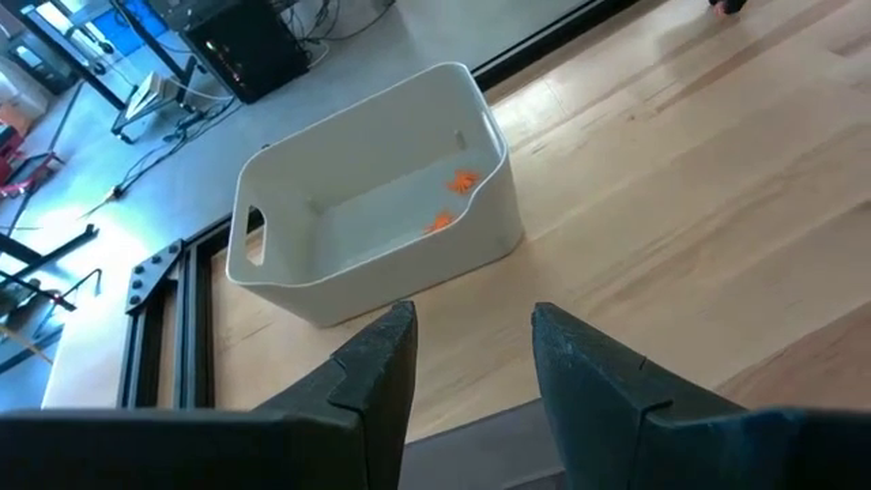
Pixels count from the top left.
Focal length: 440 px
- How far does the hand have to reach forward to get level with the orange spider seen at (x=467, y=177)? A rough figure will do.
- 26 centimeters
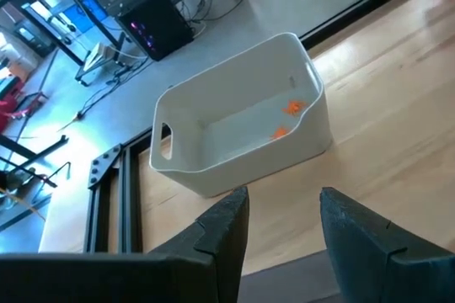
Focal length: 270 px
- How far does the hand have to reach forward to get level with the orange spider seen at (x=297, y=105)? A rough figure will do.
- 26 centimeters
